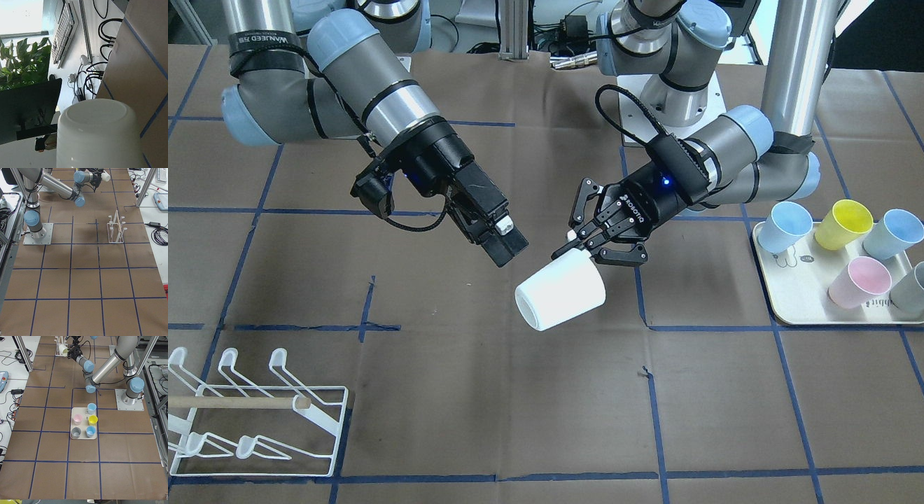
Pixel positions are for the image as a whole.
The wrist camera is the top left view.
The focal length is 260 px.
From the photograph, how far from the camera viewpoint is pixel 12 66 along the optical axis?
10.064ft

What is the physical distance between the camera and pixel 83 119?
0.214 meters

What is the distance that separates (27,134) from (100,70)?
18.35 inches

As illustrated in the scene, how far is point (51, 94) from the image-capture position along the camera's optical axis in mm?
1100

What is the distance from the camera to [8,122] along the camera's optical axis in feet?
3.722

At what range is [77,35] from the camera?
46.46 inches

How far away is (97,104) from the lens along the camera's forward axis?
0.234m

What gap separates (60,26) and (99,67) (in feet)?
1.409

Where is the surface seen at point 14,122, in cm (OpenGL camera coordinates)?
(-30.6, -16.8, -115.4)

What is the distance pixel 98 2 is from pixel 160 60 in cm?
45.9

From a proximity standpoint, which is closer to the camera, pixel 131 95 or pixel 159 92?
pixel 159 92

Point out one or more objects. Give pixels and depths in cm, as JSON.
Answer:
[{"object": "cup", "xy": [99, 159], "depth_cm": 19.5}]

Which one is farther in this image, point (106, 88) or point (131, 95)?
point (106, 88)

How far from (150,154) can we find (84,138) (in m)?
0.513

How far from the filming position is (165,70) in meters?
0.558

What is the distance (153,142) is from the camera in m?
0.639

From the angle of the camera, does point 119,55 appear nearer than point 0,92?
Yes

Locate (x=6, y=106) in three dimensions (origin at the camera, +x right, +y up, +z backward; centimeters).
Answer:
(-31.1, -9.2, -104.3)
